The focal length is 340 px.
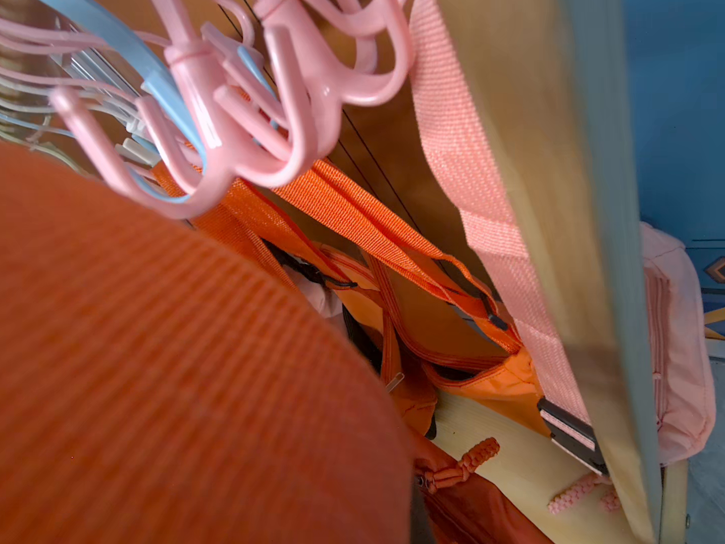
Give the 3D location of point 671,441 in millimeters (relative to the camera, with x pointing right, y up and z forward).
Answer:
(284, -144, 298)

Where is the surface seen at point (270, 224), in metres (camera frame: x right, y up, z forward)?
(-0.059, 0.029, 0.223)

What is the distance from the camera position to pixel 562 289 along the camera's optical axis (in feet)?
0.27

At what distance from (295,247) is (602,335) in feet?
0.63

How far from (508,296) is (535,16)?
130 millimetres

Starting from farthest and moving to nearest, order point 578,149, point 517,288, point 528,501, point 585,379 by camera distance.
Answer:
point 528,501 → point 517,288 → point 585,379 → point 578,149

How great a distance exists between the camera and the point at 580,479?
0.37 m

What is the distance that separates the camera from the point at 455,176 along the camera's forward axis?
113mm

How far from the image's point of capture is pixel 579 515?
14.13 inches

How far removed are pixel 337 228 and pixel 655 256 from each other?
23.8cm

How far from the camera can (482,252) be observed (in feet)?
0.46

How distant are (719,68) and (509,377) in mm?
240

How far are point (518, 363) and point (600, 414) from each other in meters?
0.11

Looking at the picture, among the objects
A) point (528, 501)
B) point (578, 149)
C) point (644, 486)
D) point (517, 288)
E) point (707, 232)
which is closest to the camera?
point (578, 149)

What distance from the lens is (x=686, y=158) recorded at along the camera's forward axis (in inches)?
10.11

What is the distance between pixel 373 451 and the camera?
2.85 inches

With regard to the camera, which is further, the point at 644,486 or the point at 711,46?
the point at 711,46

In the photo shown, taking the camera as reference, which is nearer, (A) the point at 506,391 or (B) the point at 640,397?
(B) the point at 640,397

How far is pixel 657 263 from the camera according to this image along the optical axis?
0.796ft

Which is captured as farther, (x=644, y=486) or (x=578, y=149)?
(x=644, y=486)

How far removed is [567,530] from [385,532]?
423 mm

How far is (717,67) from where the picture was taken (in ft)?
0.68

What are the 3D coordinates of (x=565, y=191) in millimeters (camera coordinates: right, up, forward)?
(38, 14, 60)
